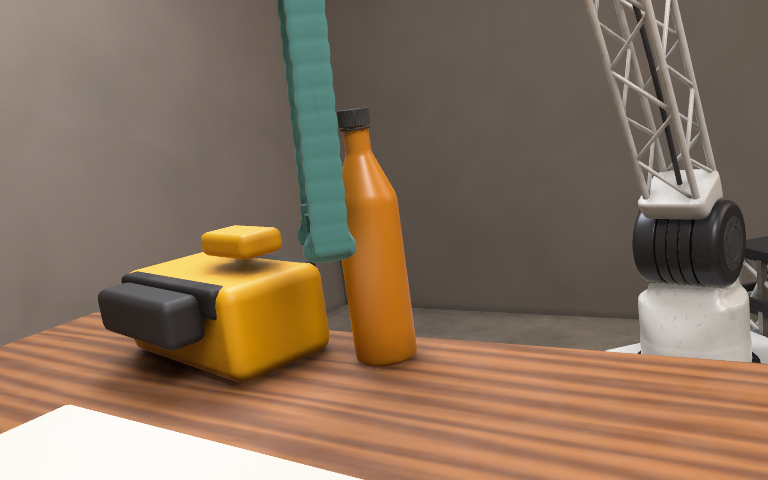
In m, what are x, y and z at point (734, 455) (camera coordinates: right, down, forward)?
(0.253, 0.156, 0.510)

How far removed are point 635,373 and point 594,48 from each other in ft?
8.421

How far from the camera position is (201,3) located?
313.9cm

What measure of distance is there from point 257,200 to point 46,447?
2.843 m

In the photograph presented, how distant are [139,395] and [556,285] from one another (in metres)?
2.742

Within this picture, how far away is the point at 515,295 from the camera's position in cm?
343.6

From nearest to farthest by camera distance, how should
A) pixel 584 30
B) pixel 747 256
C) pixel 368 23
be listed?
1. pixel 747 256
2. pixel 584 30
3. pixel 368 23

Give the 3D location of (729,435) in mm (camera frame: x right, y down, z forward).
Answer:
(263, 149, 538)

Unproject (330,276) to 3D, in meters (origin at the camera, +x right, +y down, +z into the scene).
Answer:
(-0.296, 0.202, 3.904)

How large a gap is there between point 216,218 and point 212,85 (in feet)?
1.969

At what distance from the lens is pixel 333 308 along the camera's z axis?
392.4 cm

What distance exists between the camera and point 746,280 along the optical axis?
2.865 m

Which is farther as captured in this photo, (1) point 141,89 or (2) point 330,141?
(1) point 141,89

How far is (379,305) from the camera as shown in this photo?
0.758 m

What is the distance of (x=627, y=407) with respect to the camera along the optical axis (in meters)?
0.605

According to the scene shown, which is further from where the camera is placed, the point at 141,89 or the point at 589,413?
the point at 141,89

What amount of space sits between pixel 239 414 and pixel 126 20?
251.3 cm

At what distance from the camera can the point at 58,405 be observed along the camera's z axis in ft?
2.603

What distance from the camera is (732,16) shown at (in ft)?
8.785

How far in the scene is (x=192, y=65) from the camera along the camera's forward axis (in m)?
3.092

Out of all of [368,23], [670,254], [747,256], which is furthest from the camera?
[368,23]

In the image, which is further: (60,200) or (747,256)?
(60,200)

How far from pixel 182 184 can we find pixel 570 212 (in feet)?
5.643
